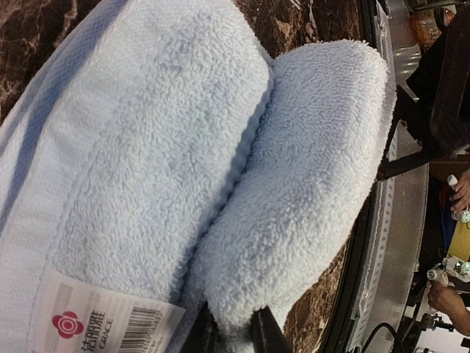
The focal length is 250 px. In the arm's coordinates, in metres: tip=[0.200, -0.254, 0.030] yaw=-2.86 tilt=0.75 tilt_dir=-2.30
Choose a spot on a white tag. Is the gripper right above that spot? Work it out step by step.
White tag: at (84, 318)
Where the gripper would land: (220, 302)
Offset right in the image ≈ -0.057 m
Offset up in the image ≈ 0.009 m (as if seen from straight overhead; perspective puts the point's pixel below the landing spot)
Image right, in the arm's axes = (cos(yaw), sin(yaw)) = (cos(-2.86), sin(-2.86)) = (-0.961, -0.278)
Image up, in the arm's axes = (-sin(yaw), cos(yaw)) = (0.278, -0.961)
Move = offset right · image right + offset up · image up = -0.057 · (-0.961, -0.278) + 0.009 · (0.278, -0.961) = (0.057, 0.007) m
Target = tip + move = (0.200, -0.254) + (0.057, 0.007) = (0.257, -0.247) m
Distance to move = √(0.057² + 0.007²) = 0.057 m
Lined up (within 0.02 m)? 0.057 ≥ 0.02, so no
